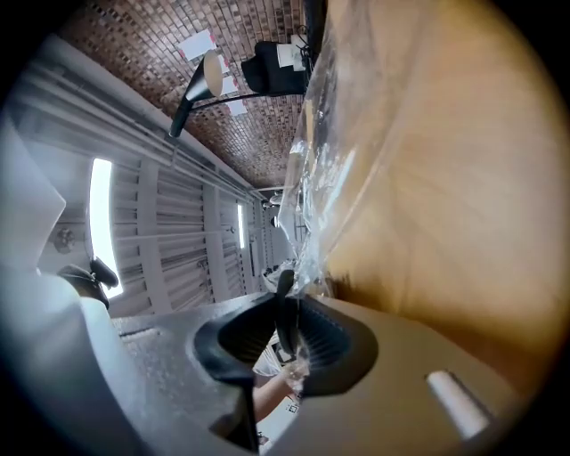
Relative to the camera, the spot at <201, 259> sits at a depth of 272.2cm.
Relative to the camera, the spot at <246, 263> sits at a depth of 470.0cm.
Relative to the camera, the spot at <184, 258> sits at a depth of 225.0cm.
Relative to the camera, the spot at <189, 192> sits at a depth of 244.0cm.
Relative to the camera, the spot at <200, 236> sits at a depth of 278.0cm.
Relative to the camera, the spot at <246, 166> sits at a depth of 314.7cm.
